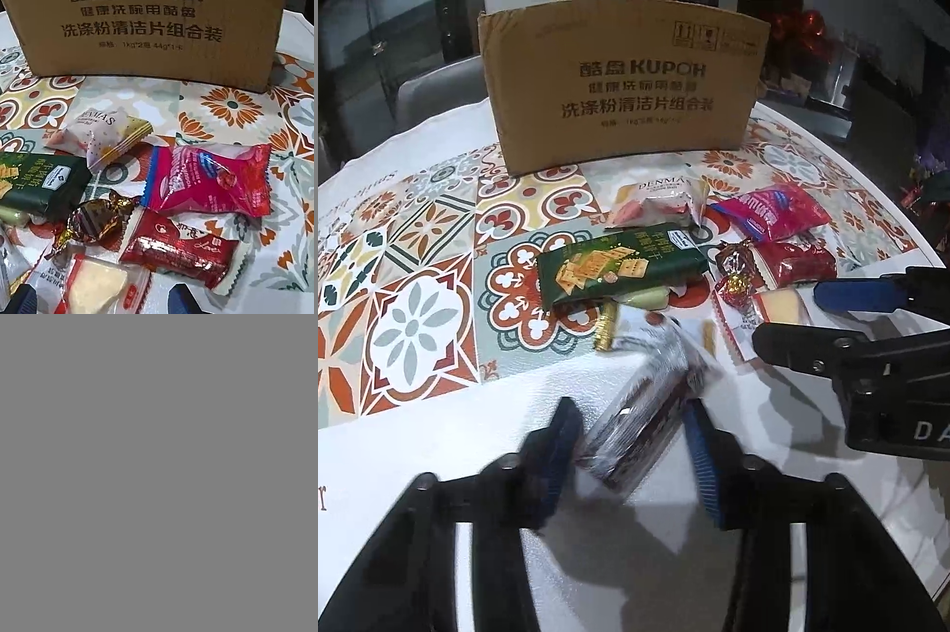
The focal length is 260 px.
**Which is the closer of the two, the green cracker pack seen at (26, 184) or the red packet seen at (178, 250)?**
the red packet

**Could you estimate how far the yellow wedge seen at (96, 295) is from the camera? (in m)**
0.108 m

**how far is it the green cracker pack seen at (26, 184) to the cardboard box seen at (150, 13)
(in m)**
0.158 m

